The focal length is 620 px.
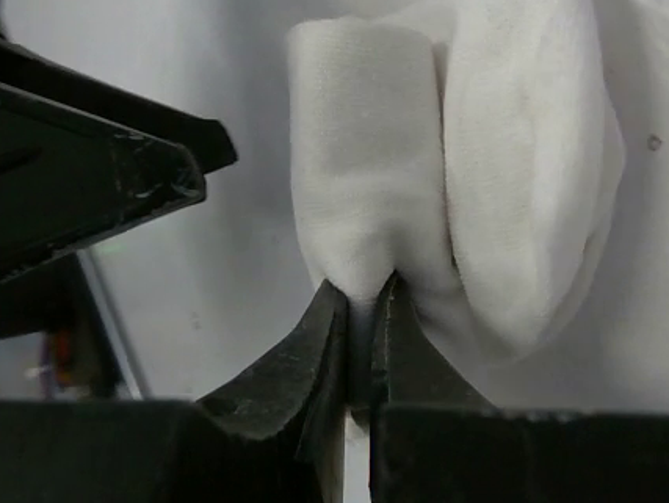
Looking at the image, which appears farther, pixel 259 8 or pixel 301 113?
pixel 259 8

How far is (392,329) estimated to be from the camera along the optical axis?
0.108 metres

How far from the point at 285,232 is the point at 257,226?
1.9 cm

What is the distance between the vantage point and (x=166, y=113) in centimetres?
18.9

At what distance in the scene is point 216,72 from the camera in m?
0.239

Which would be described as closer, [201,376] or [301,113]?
[301,113]

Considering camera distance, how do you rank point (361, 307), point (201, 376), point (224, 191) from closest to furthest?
1. point (361, 307)
2. point (224, 191)
3. point (201, 376)

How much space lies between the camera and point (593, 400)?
0.129 meters

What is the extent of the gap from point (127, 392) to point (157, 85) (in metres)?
0.180

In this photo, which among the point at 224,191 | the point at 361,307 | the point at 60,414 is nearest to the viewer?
the point at 60,414

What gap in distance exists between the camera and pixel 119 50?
31.5 centimetres

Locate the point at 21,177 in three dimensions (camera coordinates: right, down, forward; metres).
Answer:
(-0.069, -0.016, 0.141)

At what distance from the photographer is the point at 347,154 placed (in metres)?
0.130

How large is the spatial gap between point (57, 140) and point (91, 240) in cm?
2.4

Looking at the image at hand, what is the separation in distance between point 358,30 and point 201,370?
202 millimetres

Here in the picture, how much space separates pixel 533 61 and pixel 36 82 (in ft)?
0.481

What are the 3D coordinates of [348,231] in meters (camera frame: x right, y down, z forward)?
(0.003, -0.004, 0.130)

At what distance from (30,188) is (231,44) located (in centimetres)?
11.0

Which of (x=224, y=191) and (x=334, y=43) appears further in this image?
(x=224, y=191)

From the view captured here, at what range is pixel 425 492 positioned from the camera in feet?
0.105

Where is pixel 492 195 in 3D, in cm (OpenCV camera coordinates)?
(3.1, -1.1, 12.0)

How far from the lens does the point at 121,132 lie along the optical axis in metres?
0.141

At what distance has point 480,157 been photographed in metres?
0.121
